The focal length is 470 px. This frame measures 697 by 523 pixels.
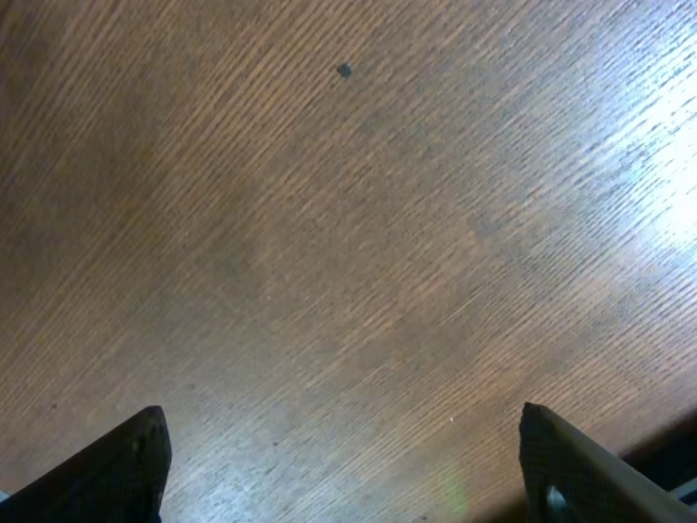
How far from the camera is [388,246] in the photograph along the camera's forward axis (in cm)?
18.9

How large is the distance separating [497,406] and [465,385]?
0.019m

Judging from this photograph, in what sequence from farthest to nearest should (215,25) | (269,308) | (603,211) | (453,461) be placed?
(453,461) > (269,308) > (603,211) > (215,25)

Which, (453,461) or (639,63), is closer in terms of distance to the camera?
(639,63)

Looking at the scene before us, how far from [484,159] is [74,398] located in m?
0.219

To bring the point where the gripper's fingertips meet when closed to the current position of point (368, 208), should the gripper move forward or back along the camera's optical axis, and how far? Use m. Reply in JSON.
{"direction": "forward", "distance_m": 0.089}

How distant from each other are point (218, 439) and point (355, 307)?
102 mm

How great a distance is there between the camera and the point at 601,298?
7.66 inches

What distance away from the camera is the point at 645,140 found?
170mm

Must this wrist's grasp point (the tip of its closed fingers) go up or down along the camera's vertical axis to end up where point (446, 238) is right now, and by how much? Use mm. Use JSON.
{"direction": "up", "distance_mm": 43}

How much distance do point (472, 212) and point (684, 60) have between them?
0.084 metres

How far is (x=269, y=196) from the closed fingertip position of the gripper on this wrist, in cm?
11.0

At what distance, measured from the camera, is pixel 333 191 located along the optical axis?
7.14 inches

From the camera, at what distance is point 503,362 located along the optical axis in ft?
0.684

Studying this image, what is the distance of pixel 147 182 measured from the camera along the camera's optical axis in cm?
18.3

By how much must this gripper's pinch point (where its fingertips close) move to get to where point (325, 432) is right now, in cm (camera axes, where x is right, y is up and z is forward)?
(-0.8, -4.8, 13.4)

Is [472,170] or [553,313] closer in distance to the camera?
[472,170]

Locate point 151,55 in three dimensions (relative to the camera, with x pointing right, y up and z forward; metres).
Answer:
(-0.070, 0.073, 0.164)

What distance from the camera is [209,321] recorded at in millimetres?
207

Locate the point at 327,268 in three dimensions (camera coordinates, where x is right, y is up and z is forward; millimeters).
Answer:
(-9, -3, 194)

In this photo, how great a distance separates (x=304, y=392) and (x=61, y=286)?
0.388ft

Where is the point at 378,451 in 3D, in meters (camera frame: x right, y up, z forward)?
(0.014, -0.093, 0.232)

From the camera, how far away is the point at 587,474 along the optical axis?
7.1 cm

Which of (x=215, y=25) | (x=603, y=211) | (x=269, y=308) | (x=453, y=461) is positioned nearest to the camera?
(x=215, y=25)

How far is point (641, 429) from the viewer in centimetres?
22.0

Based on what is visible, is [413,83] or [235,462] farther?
[235,462]

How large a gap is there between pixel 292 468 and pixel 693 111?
0.749 ft
